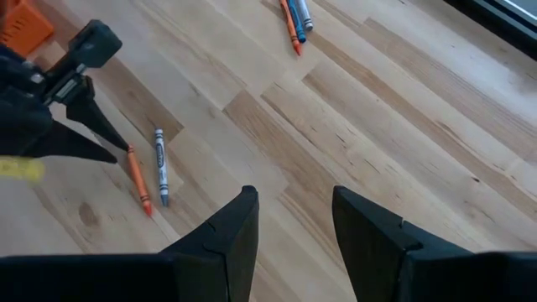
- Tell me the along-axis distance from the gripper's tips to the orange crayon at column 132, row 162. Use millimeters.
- 196 mm.
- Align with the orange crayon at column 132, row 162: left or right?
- Left.
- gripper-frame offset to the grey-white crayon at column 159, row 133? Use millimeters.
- Left by 146 mm; down by 37 mm; forward by 210 mm.
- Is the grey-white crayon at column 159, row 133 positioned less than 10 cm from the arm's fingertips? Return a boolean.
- False
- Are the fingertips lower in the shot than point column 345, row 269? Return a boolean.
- False.
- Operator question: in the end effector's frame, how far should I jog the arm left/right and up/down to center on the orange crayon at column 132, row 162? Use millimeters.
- Left by 177 mm; down by 68 mm.
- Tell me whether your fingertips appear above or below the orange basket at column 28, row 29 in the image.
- Below.
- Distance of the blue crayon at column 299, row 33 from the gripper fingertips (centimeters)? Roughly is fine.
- 27 cm.
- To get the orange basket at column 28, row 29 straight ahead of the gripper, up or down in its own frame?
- Up.
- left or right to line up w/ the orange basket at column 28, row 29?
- Left.
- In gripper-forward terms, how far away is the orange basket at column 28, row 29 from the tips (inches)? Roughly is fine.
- 11 in.
